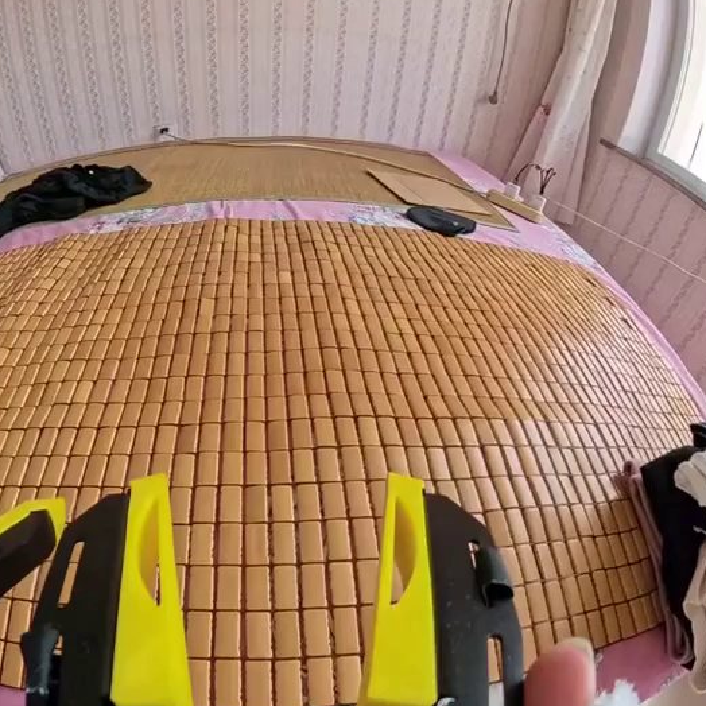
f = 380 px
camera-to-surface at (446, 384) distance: 0.49 m
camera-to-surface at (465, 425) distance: 0.44 m
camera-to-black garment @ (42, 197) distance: 0.80 m
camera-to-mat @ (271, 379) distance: 0.44 m
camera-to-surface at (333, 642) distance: 0.23 m
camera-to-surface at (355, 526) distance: 0.31 m
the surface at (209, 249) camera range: 0.67 m
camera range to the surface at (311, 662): 0.22 m
